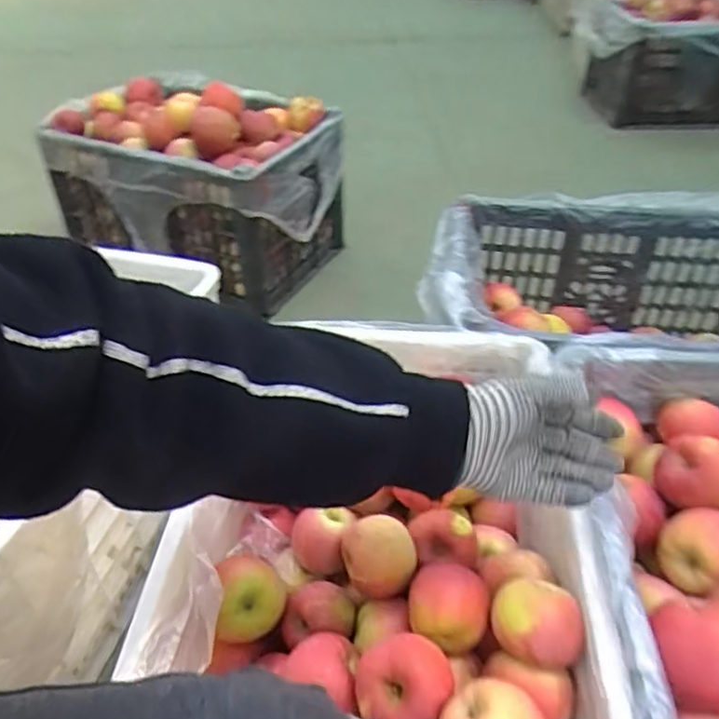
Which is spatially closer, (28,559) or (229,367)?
(229,367)

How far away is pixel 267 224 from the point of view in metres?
1.127

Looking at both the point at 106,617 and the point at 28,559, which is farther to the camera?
the point at 106,617

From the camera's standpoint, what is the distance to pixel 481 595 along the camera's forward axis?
52.3 centimetres

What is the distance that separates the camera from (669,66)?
172.1 centimetres

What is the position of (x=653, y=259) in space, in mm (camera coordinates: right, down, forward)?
(465, -159, 1026)

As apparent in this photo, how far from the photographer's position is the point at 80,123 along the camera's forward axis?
1.209 meters

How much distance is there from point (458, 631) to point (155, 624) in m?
0.228

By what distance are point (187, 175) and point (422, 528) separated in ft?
2.471

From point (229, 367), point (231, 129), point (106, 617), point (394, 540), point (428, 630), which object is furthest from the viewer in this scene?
point (231, 129)

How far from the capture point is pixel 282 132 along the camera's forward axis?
115.6 cm

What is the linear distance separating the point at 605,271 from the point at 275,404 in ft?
2.739

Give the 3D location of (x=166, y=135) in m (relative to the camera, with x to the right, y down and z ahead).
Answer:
(-0.352, -0.408, 1.163)

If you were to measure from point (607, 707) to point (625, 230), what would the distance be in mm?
753

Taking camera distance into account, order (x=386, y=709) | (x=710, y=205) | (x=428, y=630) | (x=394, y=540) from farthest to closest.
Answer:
(x=710, y=205)
(x=394, y=540)
(x=428, y=630)
(x=386, y=709)

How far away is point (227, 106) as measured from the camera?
1.163 metres

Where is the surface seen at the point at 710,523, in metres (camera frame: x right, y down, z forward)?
(0.303, 0.142, 0.564)

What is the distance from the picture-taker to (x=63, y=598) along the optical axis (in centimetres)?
61.8

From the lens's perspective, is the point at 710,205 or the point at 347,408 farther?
the point at 710,205

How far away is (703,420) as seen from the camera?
2.253 ft

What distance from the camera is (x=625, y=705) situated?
1.433 ft

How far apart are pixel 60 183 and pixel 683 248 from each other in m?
1.118

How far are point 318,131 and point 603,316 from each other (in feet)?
1.953
